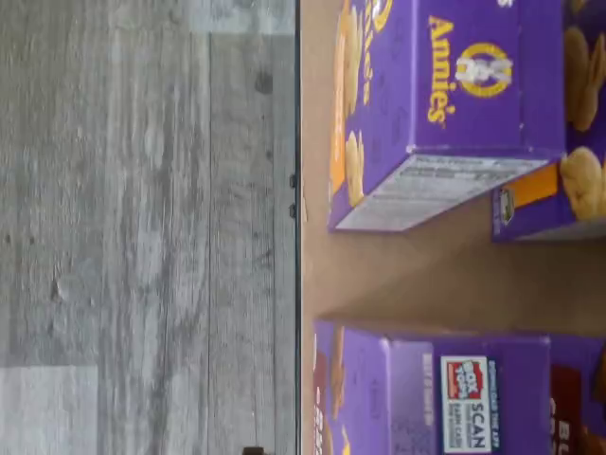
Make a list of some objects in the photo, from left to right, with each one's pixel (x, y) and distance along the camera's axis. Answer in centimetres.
- purple cracker box: [373, 394], 16.8 cm
- purple cracker box: [439, 104], 16.4 cm
- purple cracker box: [566, 199], 27.8 cm

